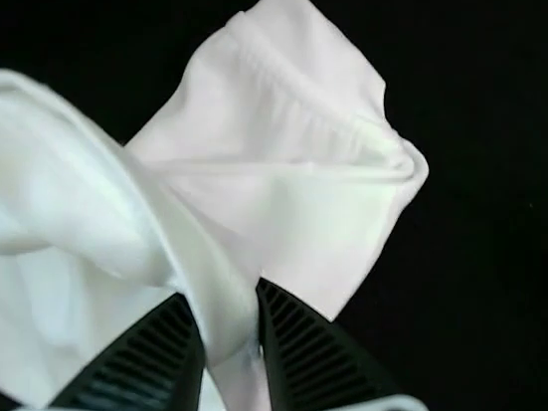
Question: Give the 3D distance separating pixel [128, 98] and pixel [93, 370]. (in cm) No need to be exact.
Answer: It comes to 12 centimeters.

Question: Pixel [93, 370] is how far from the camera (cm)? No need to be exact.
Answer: Somewhere near 9 centimeters.

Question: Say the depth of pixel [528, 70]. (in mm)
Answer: Somewhere near 168 millimeters.

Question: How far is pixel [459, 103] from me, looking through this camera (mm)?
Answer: About 171 millimeters from the camera.

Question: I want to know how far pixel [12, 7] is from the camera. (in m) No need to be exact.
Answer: Roughly 0.18 meters from the viewpoint.

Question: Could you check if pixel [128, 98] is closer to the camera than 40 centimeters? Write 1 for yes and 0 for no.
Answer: 1

